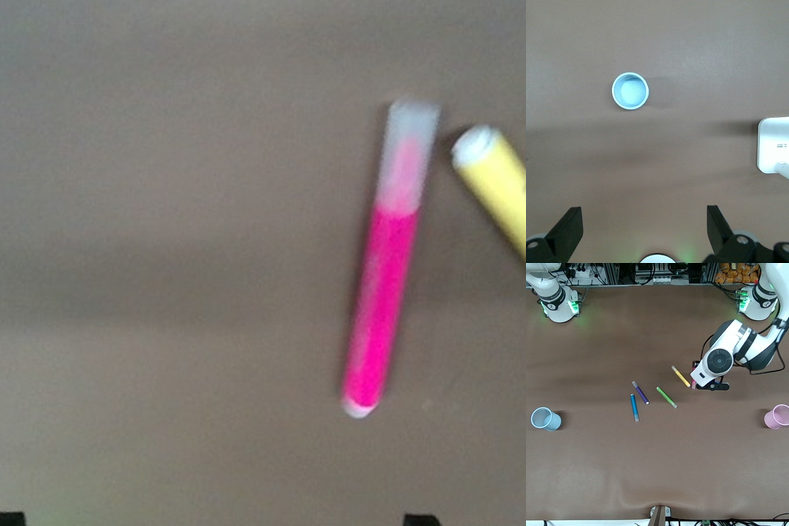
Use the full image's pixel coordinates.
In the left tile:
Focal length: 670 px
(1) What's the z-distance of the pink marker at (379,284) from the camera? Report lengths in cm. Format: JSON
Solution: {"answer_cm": 25.2}
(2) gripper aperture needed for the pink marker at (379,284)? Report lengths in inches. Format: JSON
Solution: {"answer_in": 0.7}
